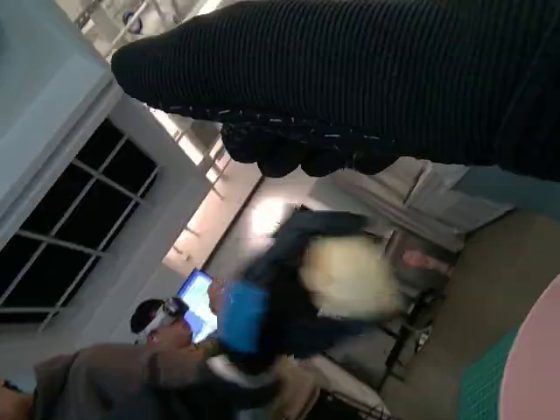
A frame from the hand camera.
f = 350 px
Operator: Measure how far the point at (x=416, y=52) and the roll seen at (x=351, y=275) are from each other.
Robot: 15.0 centimetres
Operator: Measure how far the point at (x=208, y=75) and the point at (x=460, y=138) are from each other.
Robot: 5.4 centimetres
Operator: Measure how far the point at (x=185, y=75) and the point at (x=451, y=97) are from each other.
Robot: 5.6 centimetres
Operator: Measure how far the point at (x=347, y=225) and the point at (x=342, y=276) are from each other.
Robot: 3.1 centimetres
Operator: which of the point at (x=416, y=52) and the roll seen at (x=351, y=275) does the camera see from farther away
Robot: the roll seen at (x=351, y=275)
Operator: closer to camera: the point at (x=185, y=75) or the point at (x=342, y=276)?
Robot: the point at (x=185, y=75)
